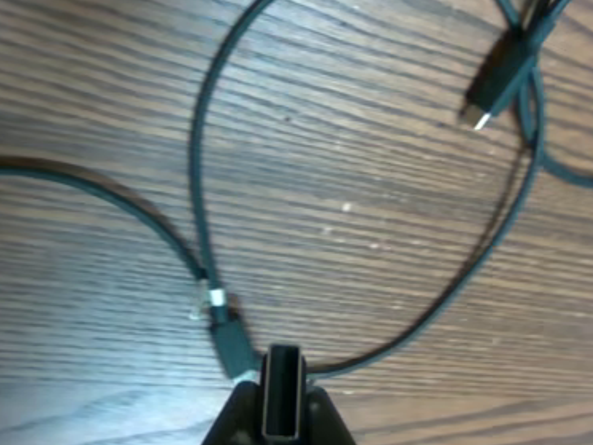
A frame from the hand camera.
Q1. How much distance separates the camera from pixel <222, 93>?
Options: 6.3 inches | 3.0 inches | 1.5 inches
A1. 6.3 inches

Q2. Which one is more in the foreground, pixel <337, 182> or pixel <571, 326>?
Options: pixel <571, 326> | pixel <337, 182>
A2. pixel <337, 182>

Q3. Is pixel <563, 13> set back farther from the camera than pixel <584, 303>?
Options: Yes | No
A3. No

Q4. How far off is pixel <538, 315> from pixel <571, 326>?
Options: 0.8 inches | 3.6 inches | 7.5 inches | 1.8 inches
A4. 0.8 inches

